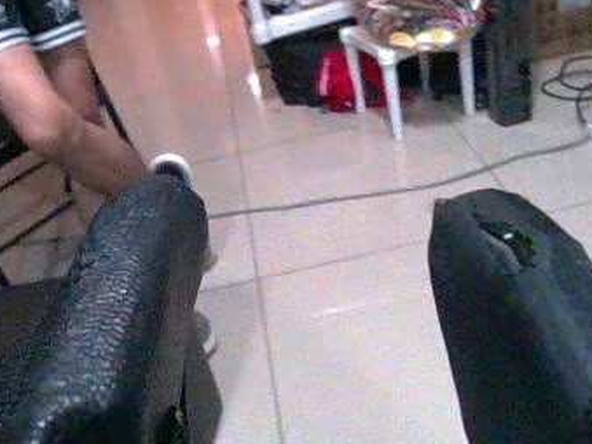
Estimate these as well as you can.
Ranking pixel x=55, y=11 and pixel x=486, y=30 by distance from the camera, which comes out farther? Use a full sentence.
Of the two, pixel x=55, y=11 and pixel x=486, y=30, the farther is pixel x=486, y=30.
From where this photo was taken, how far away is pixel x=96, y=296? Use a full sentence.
Along the camera's viewing axis, pixel x=96, y=296 is 6.8 cm out.
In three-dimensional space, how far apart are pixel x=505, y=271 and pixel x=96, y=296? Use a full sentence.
Between pixel x=505, y=271 and pixel x=96, y=296, the distance is 4.2 cm.
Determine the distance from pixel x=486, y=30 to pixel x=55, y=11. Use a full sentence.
The straight-line distance between pixel x=486, y=30 and pixel x=55, y=11 is 104.2 cm.
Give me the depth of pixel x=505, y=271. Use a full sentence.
Pixel x=505, y=271 sits 7.8 cm from the camera.
